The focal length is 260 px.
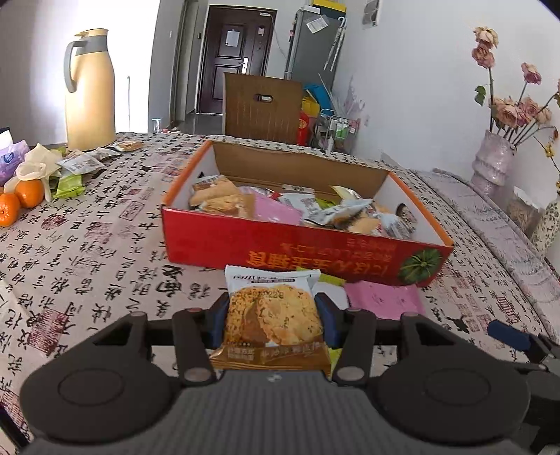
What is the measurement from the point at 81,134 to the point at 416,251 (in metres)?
0.689

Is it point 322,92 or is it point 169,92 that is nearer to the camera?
point 322,92

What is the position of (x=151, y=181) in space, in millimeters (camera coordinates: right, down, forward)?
(-206, -87, 394)

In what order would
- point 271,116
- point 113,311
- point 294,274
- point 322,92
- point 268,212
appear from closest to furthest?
point 294,274
point 113,311
point 268,212
point 271,116
point 322,92

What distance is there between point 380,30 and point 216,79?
3276 mm

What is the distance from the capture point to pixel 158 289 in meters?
0.231

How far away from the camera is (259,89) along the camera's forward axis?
3.496 ft

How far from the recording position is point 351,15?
6.465ft

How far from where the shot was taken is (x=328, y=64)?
8.160 ft

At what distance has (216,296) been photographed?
0.780 feet

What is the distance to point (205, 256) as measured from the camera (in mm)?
255

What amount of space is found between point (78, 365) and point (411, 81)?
66.39 inches

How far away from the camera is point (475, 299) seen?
11.24 inches

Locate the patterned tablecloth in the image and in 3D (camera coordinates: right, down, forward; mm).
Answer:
(88, 245), at (-224, 13, 255)

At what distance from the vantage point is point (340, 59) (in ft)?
7.816

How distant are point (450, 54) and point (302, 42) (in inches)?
80.69

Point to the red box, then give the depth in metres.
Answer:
[287, 245], 0.244 metres

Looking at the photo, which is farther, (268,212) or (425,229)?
(425,229)

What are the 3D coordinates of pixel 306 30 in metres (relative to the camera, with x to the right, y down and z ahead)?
(0.339, -2.253, 2.231)

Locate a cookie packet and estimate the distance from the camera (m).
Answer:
(272, 315), 0.118 m
